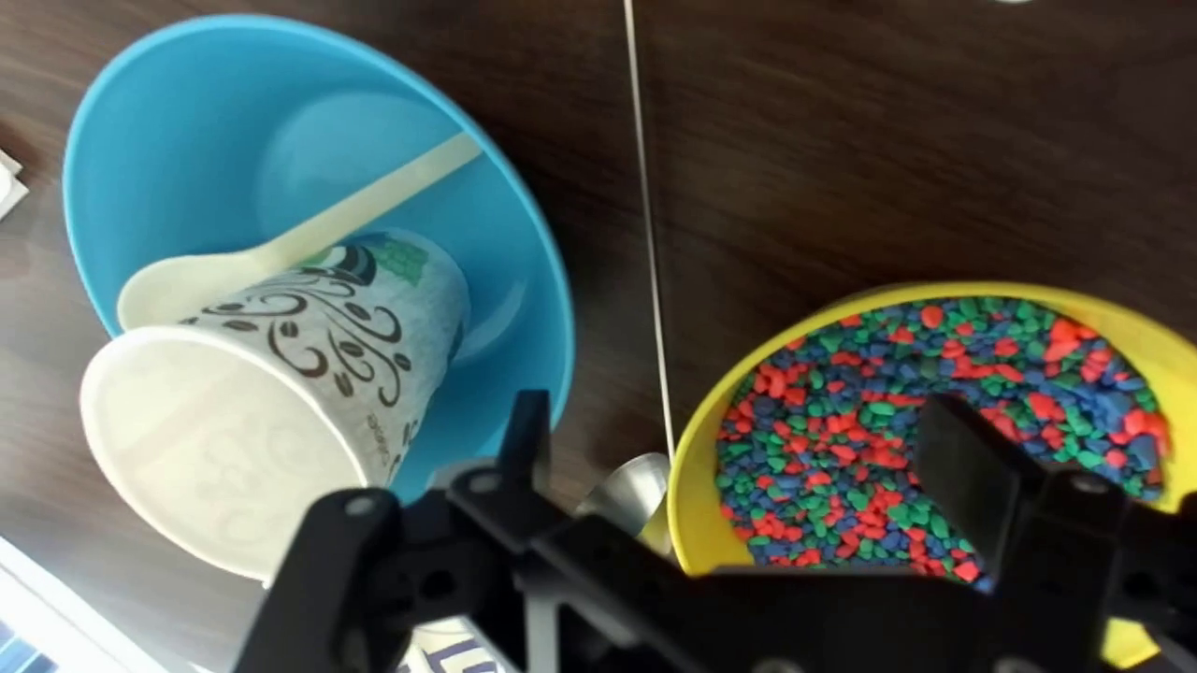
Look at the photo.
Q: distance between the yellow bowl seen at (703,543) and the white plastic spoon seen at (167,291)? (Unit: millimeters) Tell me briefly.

Somewhere around 215 mm.

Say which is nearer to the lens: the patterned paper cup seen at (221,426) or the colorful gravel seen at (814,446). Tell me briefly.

The patterned paper cup is in front.

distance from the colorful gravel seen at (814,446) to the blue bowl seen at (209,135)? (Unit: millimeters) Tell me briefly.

The distance is about 245 mm.

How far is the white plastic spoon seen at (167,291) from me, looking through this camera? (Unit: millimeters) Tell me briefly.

Depth: 245 mm.

